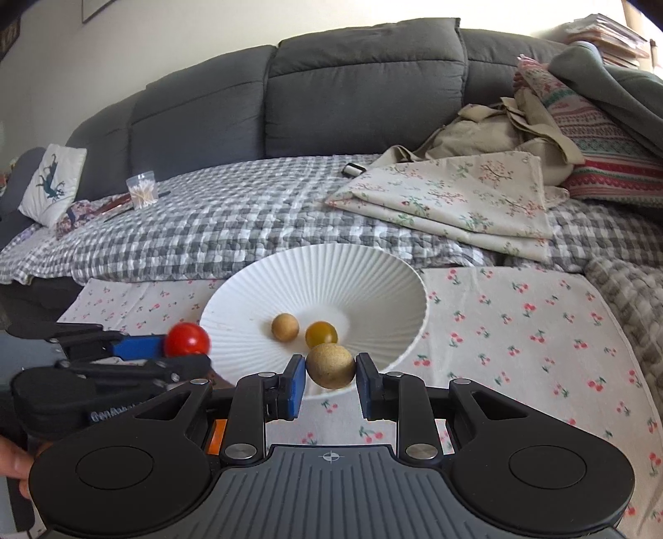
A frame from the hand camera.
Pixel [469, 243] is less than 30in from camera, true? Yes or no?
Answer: yes
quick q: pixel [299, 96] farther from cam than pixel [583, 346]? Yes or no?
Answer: yes
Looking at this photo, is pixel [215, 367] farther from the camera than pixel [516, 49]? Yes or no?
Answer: no
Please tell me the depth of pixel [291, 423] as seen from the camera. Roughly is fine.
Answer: 9in
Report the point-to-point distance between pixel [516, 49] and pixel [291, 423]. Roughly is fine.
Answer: 41in
